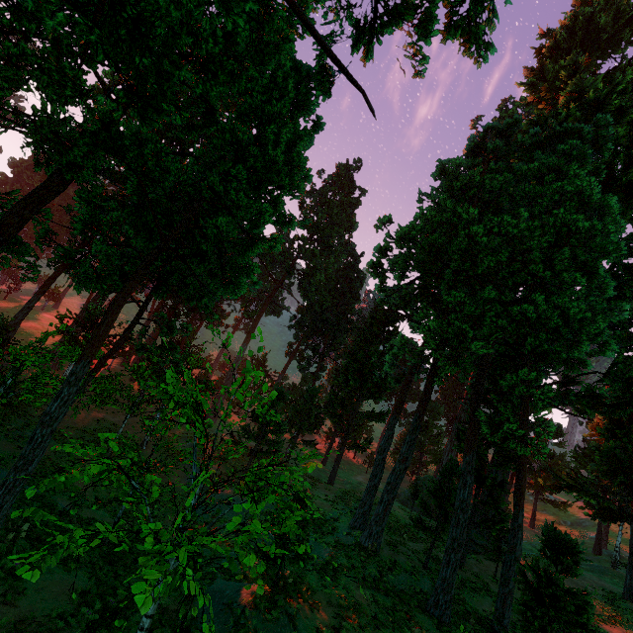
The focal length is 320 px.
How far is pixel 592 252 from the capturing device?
1877cm

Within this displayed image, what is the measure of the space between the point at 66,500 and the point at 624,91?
51.3 metres

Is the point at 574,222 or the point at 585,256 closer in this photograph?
the point at 574,222

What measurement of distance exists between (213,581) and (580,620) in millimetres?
13120

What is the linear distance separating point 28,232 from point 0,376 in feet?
215

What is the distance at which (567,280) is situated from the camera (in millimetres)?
16984

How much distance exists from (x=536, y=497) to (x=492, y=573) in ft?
122

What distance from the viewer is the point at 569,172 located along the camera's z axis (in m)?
18.6

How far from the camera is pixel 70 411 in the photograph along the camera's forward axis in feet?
91.9

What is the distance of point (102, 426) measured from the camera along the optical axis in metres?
28.2

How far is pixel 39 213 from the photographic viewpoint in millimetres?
14609

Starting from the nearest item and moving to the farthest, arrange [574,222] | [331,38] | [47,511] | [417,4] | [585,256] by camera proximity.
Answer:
[417,4], [331,38], [47,511], [574,222], [585,256]

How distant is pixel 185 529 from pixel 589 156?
94.6 feet

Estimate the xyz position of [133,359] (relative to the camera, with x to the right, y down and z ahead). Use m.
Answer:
(-30.36, 7.12, 52.38)

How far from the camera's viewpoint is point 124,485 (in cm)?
619

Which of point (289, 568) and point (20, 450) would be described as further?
point (20, 450)

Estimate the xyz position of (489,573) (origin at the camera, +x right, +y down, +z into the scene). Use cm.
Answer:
(1194, 1775, 2189)

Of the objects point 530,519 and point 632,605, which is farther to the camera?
point 530,519

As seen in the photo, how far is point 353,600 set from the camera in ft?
43.9

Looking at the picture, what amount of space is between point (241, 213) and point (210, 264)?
9.08 meters

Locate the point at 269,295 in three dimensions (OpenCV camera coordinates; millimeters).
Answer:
(-6740, -3051, 45406)

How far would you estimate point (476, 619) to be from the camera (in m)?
15.5

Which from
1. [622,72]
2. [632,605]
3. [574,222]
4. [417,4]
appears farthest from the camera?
[622,72]
